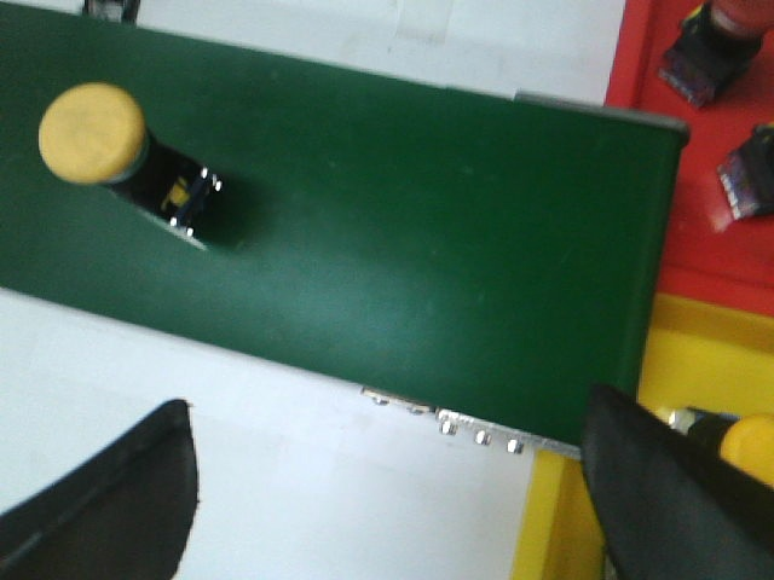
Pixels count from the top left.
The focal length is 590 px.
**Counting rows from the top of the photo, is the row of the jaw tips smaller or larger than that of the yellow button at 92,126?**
Larger.

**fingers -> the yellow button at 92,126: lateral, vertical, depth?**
Left by 10.3cm; up by 4.7cm; forward by 11.2cm.

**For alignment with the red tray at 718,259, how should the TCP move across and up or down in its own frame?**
Right by 17.3cm; down by 3.2cm.

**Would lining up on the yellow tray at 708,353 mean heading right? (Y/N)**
Y.

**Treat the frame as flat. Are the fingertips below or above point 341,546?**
Above.

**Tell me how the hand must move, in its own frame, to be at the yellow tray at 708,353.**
Right by 16.3cm; down by 7.5cm; forward by 17.9cm.

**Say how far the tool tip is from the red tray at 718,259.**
27.0cm.

